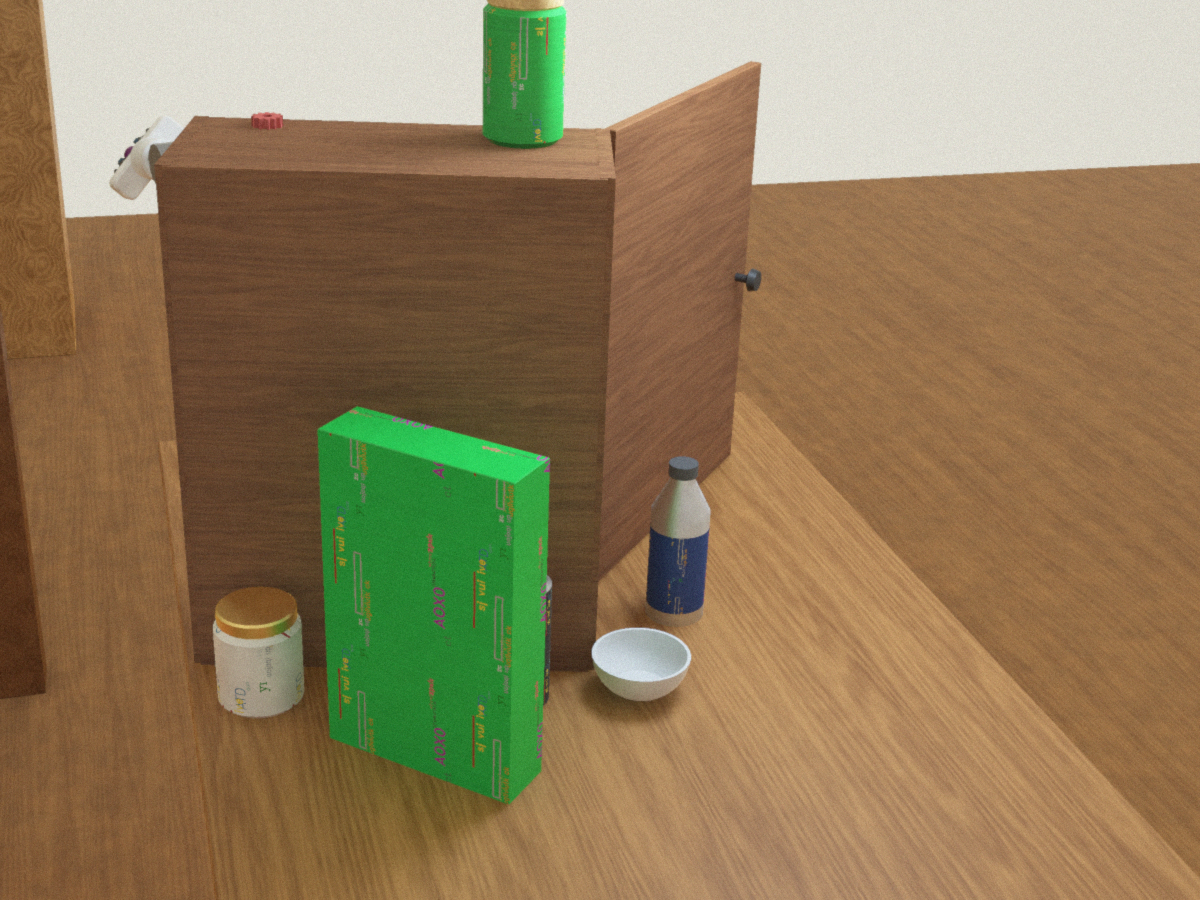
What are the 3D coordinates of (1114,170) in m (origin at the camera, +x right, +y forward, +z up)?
(2.217, 7.016, 1.204)

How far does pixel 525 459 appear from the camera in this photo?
132.5 centimetres

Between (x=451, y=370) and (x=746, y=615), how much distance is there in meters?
0.456

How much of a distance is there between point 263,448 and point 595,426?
1.007ft

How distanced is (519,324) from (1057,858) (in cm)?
65.4

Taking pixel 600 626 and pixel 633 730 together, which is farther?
pixel 600 626

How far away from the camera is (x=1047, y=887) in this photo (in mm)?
1348

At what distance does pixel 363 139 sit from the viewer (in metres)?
1.491

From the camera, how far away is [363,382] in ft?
4.841

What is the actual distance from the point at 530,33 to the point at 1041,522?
2.851m

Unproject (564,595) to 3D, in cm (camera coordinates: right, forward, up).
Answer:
(-3.4, 157.6, -14.1)

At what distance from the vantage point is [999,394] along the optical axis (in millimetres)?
4710

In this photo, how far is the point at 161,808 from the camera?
286.4cm

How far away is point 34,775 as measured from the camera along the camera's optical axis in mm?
2934

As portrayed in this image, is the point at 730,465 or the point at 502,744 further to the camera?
the point at 730,465

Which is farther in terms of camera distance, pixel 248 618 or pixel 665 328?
pixel 665 328

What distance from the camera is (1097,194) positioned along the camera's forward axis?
666.4cm
